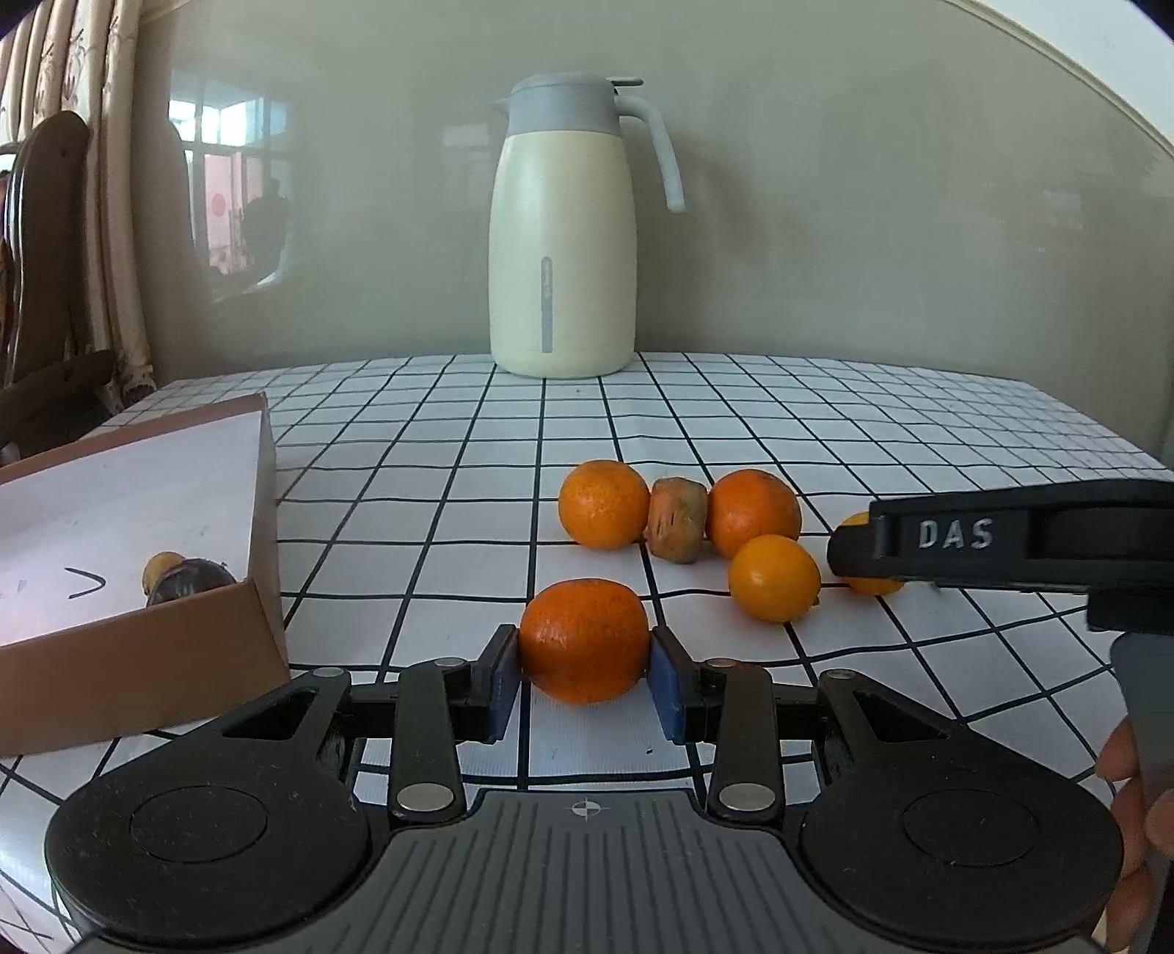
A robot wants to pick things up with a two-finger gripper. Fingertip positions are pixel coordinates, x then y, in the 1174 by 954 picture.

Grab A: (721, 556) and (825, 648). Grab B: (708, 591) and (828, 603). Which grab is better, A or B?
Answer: B

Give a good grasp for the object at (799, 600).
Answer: [[682, 595], [848, 597]]

